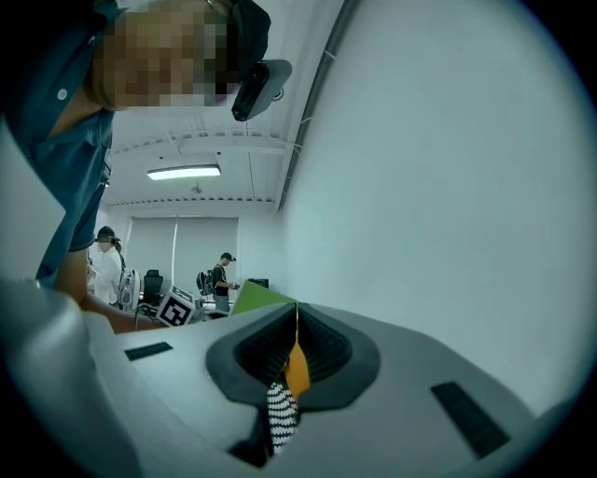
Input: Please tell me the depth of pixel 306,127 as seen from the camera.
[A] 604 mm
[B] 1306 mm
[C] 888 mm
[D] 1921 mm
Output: B
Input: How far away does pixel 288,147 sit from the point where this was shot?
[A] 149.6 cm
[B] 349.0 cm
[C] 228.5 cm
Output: A
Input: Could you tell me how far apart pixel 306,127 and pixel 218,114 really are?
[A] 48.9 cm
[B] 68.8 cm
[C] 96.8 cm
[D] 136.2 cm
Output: C
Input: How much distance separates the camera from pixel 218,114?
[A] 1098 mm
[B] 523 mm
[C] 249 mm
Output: A
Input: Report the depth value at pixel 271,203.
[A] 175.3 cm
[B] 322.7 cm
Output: B
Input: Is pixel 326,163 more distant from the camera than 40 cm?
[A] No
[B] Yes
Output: B
